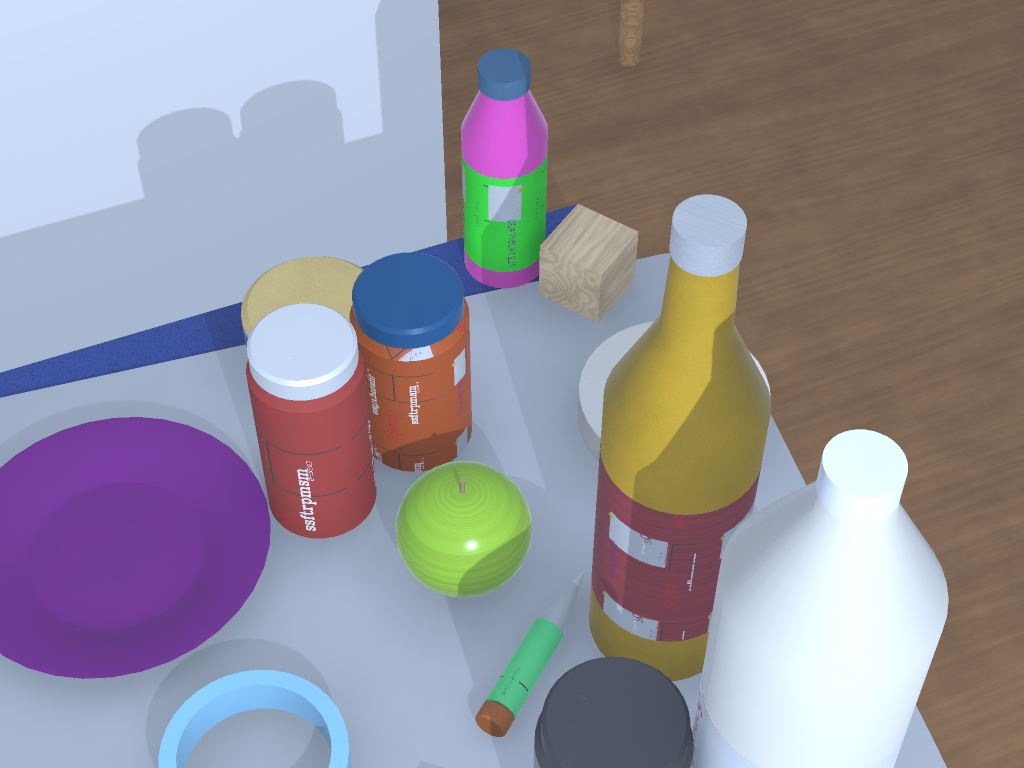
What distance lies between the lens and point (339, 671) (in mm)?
921

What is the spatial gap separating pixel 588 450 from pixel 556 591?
98 millimetres

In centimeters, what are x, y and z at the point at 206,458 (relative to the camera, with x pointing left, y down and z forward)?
(17.2, 4.2, 99.3)

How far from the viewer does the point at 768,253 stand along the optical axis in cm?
205.6

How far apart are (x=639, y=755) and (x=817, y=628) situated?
13.3 centimetres

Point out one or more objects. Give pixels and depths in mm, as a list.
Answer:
- bottle [822,622]: 644 mm
- marker [526,665]: 904 mm

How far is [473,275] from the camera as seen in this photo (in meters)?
1.098

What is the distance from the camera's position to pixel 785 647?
65.3 centimetres

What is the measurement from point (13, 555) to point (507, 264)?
1.107 feet

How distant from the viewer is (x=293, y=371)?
87.3cm

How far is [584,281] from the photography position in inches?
41.57

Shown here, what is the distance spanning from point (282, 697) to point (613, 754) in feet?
0.723

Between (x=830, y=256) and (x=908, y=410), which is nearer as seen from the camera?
(x=908, y=410)

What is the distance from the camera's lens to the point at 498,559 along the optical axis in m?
0.910

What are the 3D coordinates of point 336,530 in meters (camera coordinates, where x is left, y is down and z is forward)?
(0.096, 0.080, 0.964)

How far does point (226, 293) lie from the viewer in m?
1.496

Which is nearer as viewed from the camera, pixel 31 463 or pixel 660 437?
pixel 660 437
